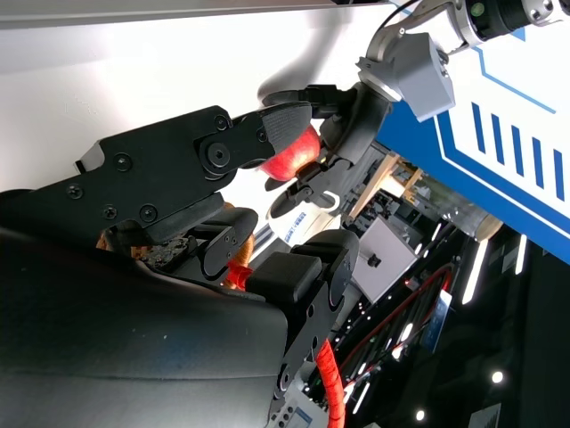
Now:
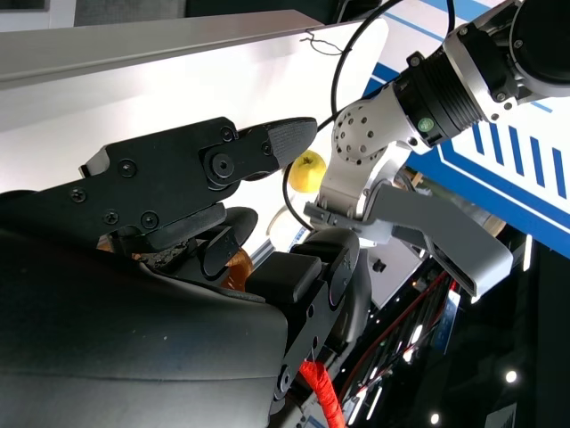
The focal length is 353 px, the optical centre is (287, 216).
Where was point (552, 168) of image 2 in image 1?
[552, 169]
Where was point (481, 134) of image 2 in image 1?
[483, 132]
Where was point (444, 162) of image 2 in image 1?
[445, 159]
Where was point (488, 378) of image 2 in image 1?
[475, 378]
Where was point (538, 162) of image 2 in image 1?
[539, 163]
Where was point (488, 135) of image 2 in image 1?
[490, 133]
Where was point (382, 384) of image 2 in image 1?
[370, 380]
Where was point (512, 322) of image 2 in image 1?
[501, 323]
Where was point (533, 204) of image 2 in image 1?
[532, 205]
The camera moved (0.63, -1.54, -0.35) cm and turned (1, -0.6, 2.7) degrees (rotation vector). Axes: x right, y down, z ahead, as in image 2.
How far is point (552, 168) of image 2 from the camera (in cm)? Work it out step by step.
Match in image 1: (552, 169)
Lens distortion: small
Without the rotation = (552, 169) rotated by (-1, 0.6, -2.7) degrees = (555, 162)
Parallax in y = 162 - 168 = -6 px, too small to triangulate
Depth ≈ 105.3 cm
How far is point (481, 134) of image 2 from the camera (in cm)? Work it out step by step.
Match in image 1: (483, 132)
Lens distortion: small
Without the rotation = (483, 132) rotated by (-1, 0.6, -2.7) degrees = (483, 129)
Parallax in y = 129 - 134 = -5 px, too small to triangulate
Depth ≈ 111.1 cm
